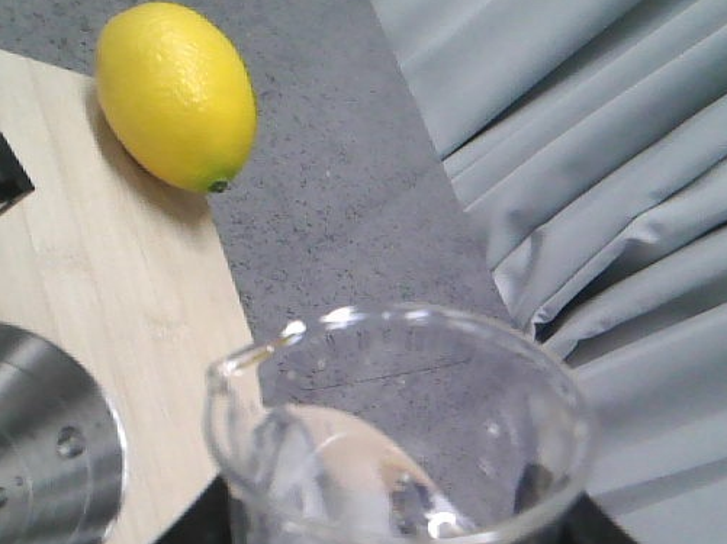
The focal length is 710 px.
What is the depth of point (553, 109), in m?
0.610
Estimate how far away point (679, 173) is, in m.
0.539
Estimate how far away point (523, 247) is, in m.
0.644
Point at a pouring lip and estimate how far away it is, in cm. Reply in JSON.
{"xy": [511, 528], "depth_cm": 8.5}
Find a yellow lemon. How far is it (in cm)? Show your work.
Pixel: (176, 96)
Opposite edges: (125, 146), (229, 41)
Apparent size = sqrt((229 - 125)^2 + (146 - 41)^2) = 148 px
Real size ≈ 6.6 cm
Depth = focal length * real size / apparent size = 710 * 6.6 / 148 = 31.7 cm
